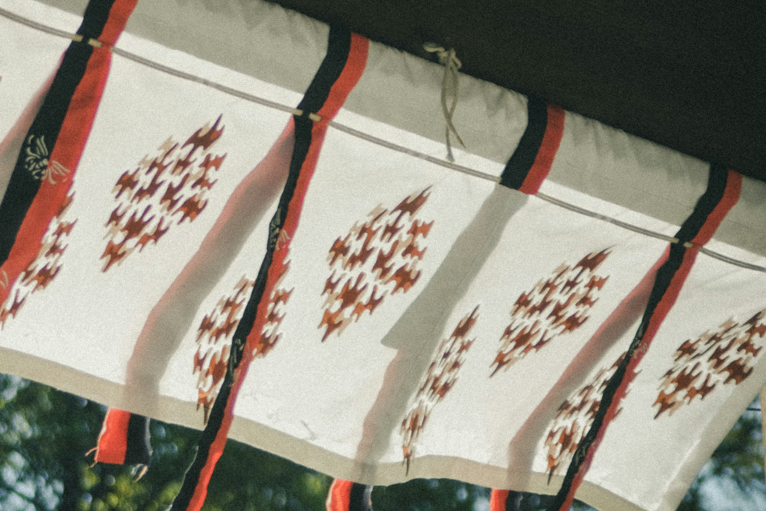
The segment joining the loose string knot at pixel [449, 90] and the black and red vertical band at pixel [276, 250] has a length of 0.44 metres.
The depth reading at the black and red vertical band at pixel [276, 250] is 1.95 metres.
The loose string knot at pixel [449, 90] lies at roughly 1.94 metres from the camera.
